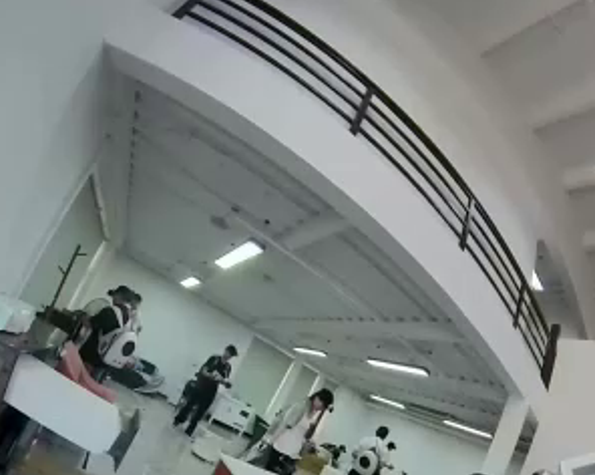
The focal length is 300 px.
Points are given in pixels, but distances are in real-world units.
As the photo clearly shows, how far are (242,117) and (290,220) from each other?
1406 mm

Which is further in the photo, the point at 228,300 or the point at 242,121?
the point at 228,300

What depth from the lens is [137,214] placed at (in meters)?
4.415

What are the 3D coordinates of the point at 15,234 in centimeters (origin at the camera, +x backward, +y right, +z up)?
(-150.9, -181.5, 16.9)

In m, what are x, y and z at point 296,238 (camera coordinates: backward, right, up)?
(-3.124, -0.008, -0.008)

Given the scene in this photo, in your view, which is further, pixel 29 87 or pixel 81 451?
pixel 81 451

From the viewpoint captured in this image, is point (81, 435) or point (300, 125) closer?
point (81, 435)

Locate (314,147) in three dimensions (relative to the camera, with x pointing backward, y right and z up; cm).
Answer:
(-209.2, 11.9, 57.3)

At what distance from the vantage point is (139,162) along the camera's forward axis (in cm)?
315.2

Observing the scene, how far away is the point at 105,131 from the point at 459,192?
3.159 m

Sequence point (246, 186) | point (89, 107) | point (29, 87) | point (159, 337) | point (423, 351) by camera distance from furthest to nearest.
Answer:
point (159, 337), point (423, 351), point (246, 186), point (89, 107), point (29, 87)

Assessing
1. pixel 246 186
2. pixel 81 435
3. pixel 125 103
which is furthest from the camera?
pixel 246 186

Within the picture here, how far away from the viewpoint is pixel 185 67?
176.9cm

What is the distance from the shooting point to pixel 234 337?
587.2cm

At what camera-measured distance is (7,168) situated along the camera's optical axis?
1164 mm

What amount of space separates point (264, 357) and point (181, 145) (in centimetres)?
472.0

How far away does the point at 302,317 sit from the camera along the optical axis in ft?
17.779

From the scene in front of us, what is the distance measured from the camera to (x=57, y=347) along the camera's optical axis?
0.685m

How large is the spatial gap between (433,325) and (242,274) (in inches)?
114.05

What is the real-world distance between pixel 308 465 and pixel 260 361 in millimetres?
2509

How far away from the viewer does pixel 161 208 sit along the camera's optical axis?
3.997m

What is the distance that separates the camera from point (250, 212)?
332.1 cm

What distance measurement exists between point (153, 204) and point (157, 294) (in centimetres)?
222.7
